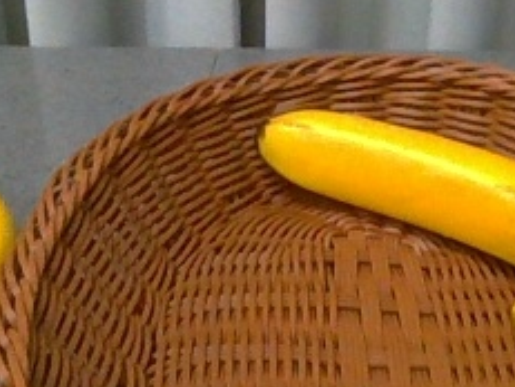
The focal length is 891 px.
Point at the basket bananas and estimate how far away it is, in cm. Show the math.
Location: (453, 193)
Opposite edges: (447, 238), (487, 151)
Apparent span = sqrt((487 - 447)^2 + (238 - 151)^2) = 96 px
Physical span ≈ 4.0 cm
Distance = focal length * physical span / apparent span = 891 * 4.0 / 96 = 37.1 cm
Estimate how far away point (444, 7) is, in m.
0.607
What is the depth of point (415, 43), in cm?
63.4
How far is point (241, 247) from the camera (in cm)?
38.5
